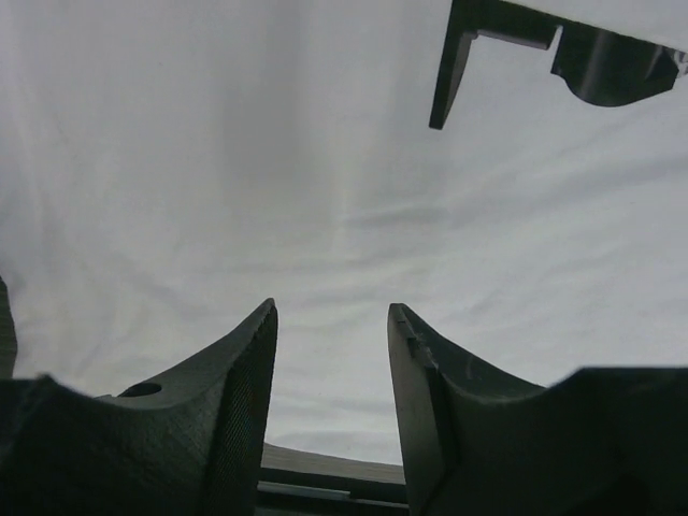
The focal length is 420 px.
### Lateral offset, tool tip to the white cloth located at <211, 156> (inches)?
left: 2.3

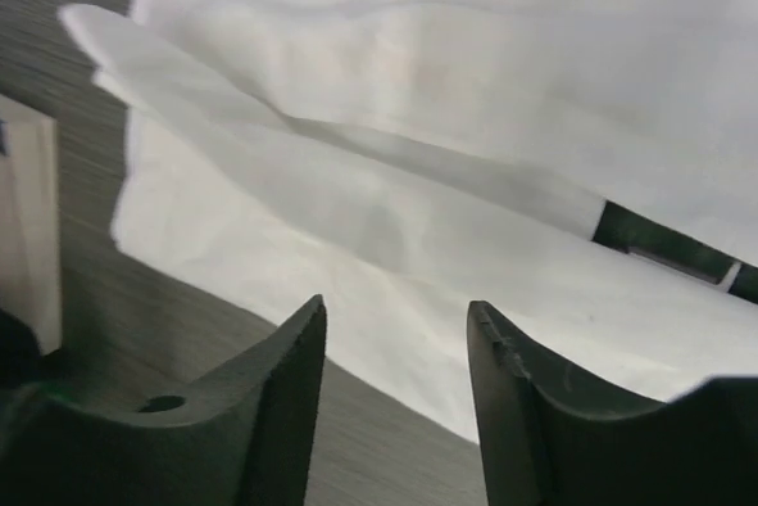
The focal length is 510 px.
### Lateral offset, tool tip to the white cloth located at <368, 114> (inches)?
left: 0.5

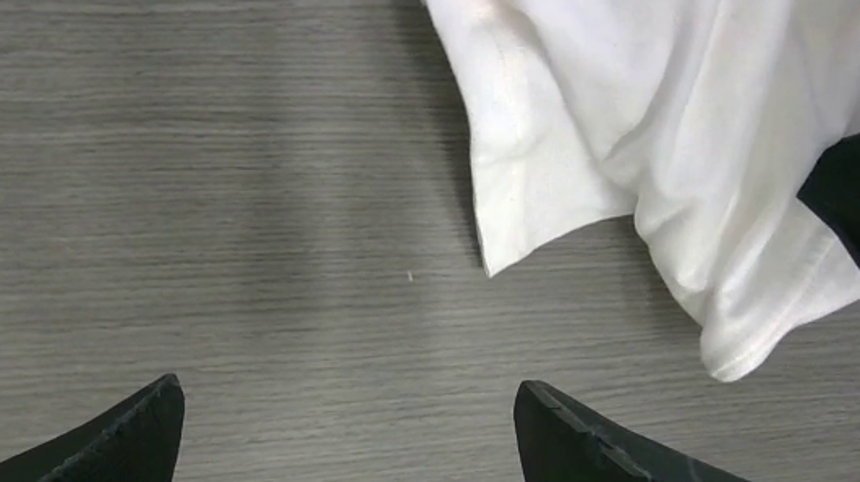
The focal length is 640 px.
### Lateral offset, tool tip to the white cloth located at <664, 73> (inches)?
right: 3.4

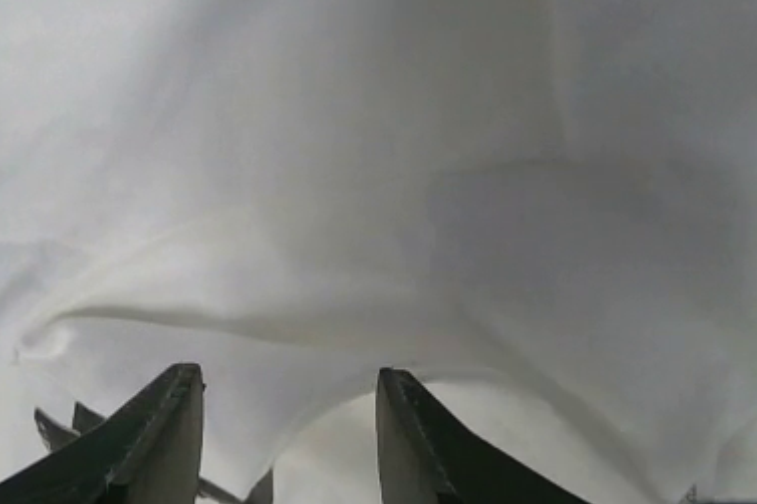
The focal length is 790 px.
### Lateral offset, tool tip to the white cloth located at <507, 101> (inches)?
right: 1.5

